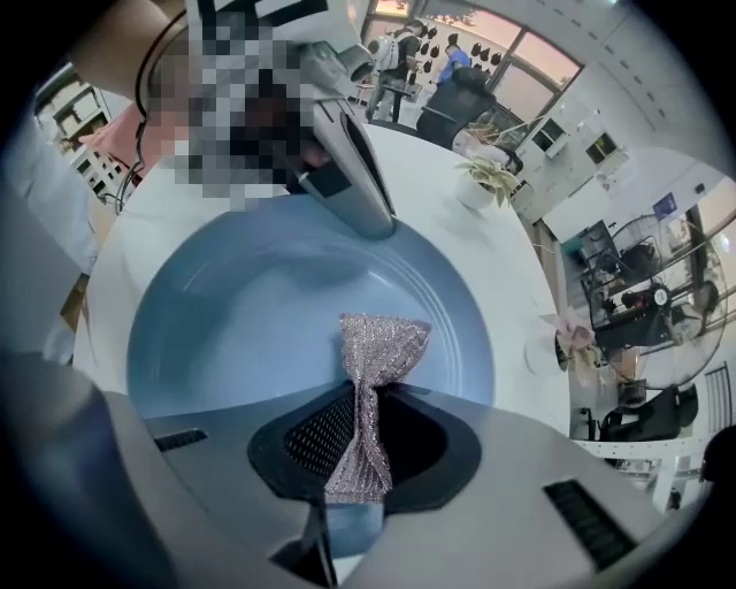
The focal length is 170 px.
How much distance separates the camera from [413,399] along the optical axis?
78 millimetres

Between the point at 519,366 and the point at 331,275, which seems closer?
the point at 331,275

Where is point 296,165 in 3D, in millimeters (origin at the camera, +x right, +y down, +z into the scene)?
(-40, -73, 79)

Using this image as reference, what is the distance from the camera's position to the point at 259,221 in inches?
4.32

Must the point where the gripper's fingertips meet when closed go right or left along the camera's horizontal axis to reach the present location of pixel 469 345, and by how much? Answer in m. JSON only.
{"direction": "right", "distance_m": 0.089}

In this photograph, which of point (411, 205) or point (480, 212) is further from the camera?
point (480, 212)

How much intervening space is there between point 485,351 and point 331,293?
130 millimetres

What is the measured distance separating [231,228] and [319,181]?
0.242 ft

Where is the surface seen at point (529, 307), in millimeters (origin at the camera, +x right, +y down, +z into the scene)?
(239, 16, 202)

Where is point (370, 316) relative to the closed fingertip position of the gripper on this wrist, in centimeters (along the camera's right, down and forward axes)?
(0.8, -3.9, 1.4)

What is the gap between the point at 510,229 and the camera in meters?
0.260

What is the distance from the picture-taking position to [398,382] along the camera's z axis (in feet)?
0.329

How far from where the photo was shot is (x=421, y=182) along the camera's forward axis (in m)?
0.223

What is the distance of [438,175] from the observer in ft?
0.811

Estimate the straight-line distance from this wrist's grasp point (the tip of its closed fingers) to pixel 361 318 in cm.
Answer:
4.1

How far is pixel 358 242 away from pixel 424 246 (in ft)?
0.179

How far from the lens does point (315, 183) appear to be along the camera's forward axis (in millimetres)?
85

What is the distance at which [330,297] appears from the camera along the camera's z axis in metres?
0.131

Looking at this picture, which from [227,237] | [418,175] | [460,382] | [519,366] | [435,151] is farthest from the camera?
[435,151]

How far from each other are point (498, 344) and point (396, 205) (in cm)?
19.8

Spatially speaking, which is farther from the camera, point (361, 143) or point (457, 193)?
point (457, 193)

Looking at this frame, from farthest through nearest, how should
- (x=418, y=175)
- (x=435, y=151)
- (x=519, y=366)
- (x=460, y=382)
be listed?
(x=435, y=151) > (x=418, y=175) > (x=519, y=366) > (x=460, y=382)

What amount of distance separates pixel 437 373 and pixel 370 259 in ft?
0.356

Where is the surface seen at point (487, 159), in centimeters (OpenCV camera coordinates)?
(17.0, -19.8, 18.1)

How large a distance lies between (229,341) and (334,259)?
0.101 m

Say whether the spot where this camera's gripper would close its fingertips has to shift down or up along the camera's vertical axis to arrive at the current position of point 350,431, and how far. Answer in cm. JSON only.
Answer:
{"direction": "down", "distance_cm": 3.0}

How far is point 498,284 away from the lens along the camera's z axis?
7.63 inches
